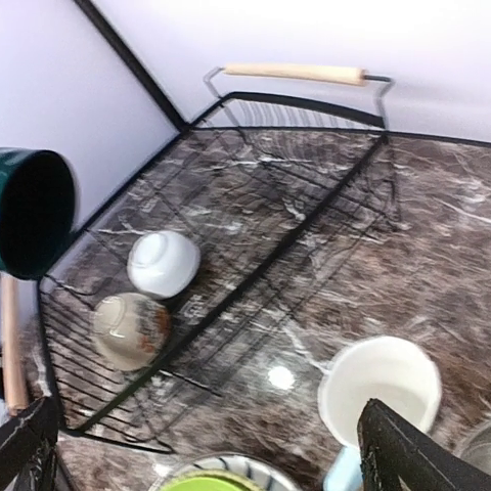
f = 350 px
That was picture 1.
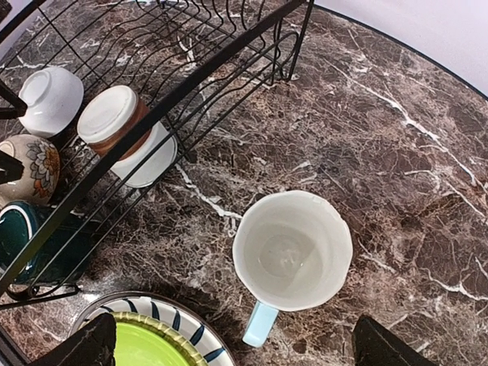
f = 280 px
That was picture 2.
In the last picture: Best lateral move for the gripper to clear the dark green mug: right.
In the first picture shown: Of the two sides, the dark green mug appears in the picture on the left.
